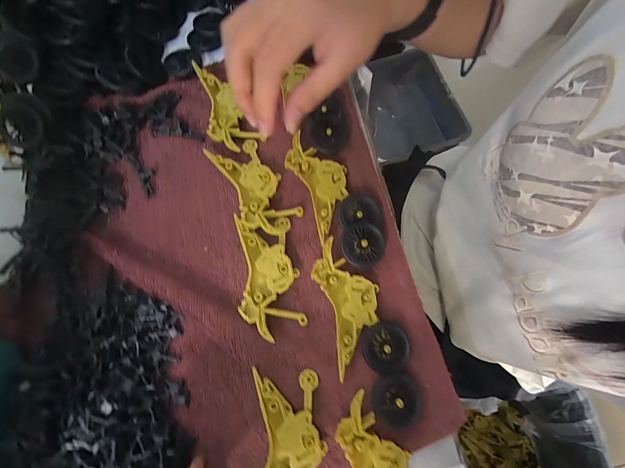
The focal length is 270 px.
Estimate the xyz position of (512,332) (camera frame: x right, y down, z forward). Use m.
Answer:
(0.173, 0.086, 0.237)

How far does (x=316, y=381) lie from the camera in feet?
0.691

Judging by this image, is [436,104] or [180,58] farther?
[436,104]

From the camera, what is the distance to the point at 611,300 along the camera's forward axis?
0.169 meters

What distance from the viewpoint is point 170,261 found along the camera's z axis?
9.61 inches

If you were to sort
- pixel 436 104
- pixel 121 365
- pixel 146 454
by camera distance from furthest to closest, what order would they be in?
1. pixel 436 104
2. pixel 121 365
3. pixel 146 454

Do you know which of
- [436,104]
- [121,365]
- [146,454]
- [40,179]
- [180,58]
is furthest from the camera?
[436,104]

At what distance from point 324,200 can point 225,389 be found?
0.175 meters

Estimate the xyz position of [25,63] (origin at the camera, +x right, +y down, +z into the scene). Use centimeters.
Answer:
(-25.9, -15.4, 24.7)

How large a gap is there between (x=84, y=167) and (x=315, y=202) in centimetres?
22.1

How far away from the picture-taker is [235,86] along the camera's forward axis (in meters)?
0.182

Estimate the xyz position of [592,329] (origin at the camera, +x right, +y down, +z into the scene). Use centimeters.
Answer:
(18.0, 6.1, 17.5)

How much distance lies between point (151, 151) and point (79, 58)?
4.38 inches

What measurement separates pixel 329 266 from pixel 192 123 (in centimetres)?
20.0

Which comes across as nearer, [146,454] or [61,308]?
[146,454]

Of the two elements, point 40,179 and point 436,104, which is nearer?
point 40,179

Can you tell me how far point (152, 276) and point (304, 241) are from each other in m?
0.131

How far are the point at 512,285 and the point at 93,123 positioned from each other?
415 millimetres

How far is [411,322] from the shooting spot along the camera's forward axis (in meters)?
0.224

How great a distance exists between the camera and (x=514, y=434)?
78.5cm

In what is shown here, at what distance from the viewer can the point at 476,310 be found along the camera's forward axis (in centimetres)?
27.3

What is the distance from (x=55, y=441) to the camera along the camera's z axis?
0.183 metres

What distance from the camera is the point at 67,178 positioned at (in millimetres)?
252
